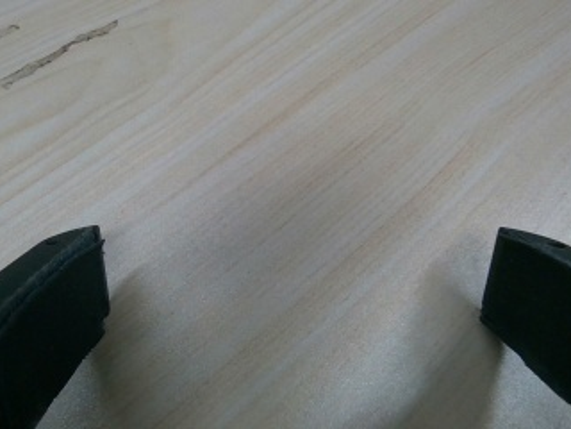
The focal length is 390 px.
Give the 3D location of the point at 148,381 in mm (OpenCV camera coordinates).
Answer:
(-36, 43, 98)

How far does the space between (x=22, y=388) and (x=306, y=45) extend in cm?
14.2

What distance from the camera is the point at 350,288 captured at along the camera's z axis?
11.2cm

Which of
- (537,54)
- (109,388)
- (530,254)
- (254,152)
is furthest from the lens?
(537,54)

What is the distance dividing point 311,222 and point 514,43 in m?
0.11

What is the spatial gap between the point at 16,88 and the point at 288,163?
0.346ft

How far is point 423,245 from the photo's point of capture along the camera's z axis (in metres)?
0.12

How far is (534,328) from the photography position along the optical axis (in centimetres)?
7.8

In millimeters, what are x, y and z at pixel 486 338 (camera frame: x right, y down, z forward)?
(54, 34, 108)

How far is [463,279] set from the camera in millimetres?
115

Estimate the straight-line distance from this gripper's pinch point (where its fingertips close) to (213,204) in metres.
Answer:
0.03

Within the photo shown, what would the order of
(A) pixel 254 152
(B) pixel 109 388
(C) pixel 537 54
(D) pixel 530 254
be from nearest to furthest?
1. (D) pixel 530 254
2. (B) pixel 109 388
3. (A) pixel 254 152
4. (C) pixel 537 54

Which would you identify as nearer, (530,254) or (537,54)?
(530,254)

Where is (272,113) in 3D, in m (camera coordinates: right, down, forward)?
(-0.005, -0.036, 0.137)

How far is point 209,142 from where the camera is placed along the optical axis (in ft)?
0.43

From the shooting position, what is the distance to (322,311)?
10.9cm

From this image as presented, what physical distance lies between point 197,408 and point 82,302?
0.135 feet

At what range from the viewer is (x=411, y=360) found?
0.10m

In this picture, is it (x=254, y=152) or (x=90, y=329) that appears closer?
(x=90, y=329)

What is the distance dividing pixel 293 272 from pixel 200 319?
1.15 inches

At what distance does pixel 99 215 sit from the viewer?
4.62 inches

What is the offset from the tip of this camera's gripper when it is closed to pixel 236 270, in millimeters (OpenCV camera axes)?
(-17, 9, -2)

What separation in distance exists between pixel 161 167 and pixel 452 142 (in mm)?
99

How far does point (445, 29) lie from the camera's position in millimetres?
160

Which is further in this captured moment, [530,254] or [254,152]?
[254,152]

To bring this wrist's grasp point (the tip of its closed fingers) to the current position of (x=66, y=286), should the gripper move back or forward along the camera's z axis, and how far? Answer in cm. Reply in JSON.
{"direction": "back", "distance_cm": 4.3}

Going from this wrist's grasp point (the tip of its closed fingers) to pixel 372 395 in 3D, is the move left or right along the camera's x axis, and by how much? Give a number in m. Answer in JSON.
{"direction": "right", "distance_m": 0.020}
